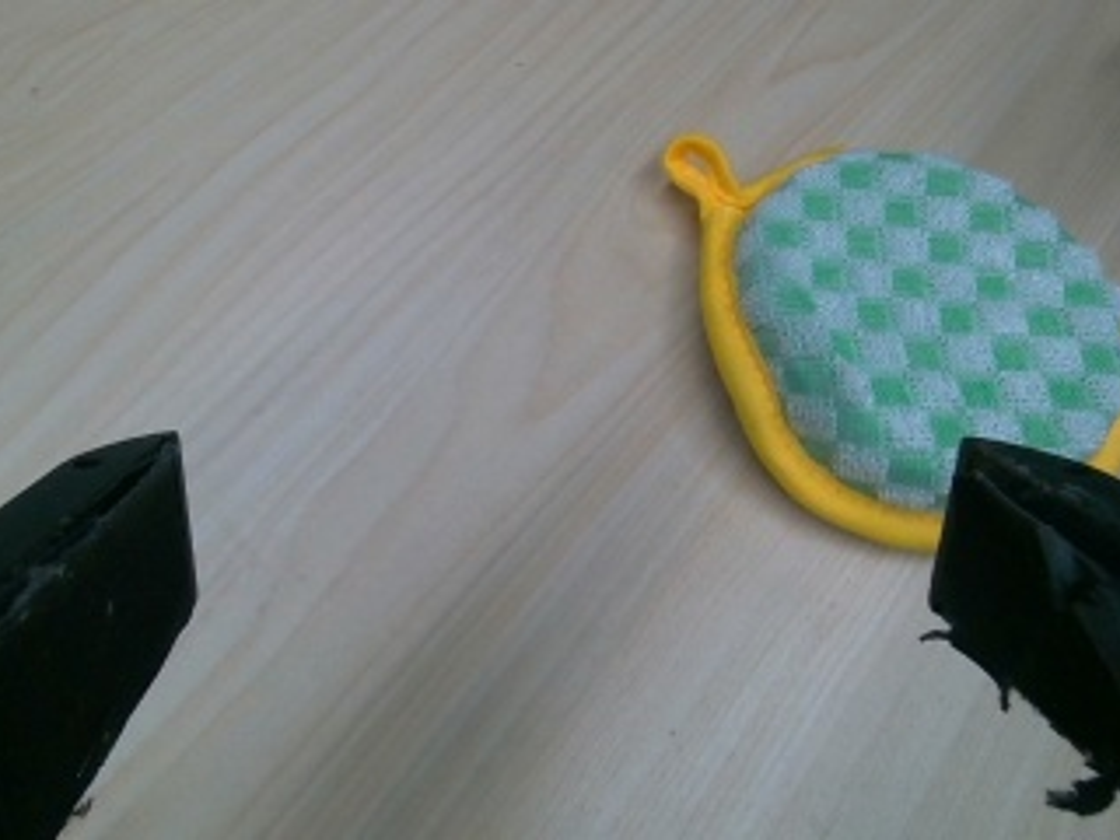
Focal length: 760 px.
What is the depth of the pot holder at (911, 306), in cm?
21.0
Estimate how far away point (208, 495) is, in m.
0.20
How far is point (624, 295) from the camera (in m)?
0.23
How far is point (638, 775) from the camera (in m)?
0.18
